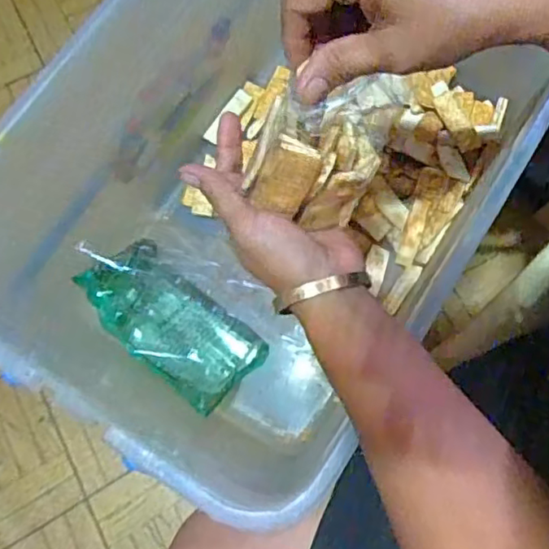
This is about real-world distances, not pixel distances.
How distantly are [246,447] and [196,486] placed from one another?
0.727 ft

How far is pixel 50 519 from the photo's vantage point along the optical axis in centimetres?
92.5

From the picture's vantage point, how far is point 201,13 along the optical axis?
0.553 meters

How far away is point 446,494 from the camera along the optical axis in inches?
11.94

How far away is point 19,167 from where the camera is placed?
18.88 inches

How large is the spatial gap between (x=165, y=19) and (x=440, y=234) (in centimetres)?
33.2

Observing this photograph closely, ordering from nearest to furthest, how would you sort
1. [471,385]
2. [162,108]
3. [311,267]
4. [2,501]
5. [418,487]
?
[418,487]
[311,267]
[471,385]
[162,108]
[2,501]

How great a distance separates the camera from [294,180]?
34.6 centimetres

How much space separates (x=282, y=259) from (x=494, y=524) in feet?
0.583

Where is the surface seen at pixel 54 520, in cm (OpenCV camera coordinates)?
(-29.9, 33.9, 92.4)

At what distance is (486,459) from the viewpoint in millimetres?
313

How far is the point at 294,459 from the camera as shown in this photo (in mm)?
605

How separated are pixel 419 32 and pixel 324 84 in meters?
0.058

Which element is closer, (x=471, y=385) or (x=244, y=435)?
(x=471, y=385)

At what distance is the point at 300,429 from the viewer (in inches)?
24.53

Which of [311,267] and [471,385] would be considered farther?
[471,385]

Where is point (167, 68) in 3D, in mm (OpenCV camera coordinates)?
(-96, -191, 560)

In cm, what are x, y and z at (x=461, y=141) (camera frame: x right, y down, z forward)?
(19.8, -14.1, 60.0)

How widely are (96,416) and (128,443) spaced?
0.031 metres

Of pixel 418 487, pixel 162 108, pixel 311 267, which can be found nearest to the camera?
pixel 418 487

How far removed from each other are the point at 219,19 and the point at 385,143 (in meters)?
0.206

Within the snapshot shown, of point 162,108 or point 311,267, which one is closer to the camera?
point 311,267

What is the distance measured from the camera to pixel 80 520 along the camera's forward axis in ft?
3.010
